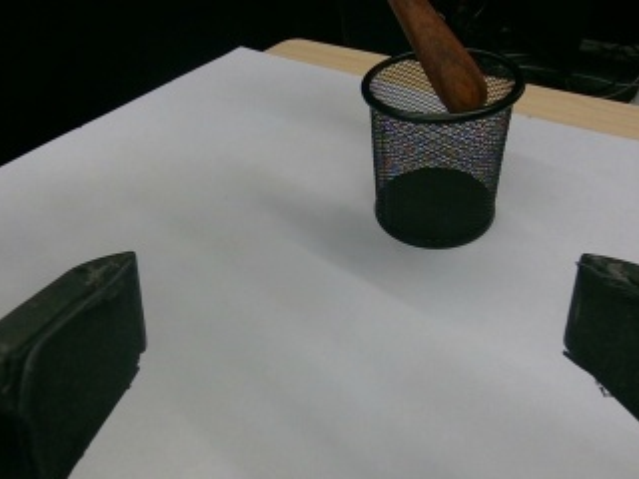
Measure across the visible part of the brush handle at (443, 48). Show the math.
True size ≈ 2.1 cm
Edge pixels: (420, 61), (457, 41)
Size in the image = √((457 − 420)² + (61 − 41)²) = 42 px
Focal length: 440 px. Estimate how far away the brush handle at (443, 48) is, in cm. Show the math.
Distance = focal length × true size / size in the image = 440 × 2.1 / 42 = 22.0 cm
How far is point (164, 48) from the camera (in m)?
0.86
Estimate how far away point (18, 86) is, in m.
0.69
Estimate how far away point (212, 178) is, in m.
0.38
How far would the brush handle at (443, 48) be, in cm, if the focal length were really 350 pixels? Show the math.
Distance = focal length × true size / size in the image = 350 × 2.1 / 42 = 17.5 cm
